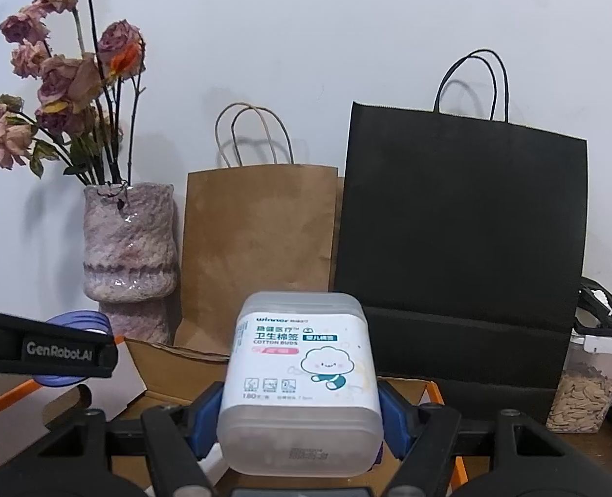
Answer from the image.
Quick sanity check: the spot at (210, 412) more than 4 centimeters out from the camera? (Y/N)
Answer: Y
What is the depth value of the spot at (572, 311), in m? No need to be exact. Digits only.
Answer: 0.29
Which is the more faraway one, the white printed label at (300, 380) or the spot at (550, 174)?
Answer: spot at (550, 174)
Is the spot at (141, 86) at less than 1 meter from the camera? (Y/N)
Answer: Y
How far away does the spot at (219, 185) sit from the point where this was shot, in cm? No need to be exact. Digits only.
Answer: 45
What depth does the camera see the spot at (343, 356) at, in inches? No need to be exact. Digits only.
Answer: 5
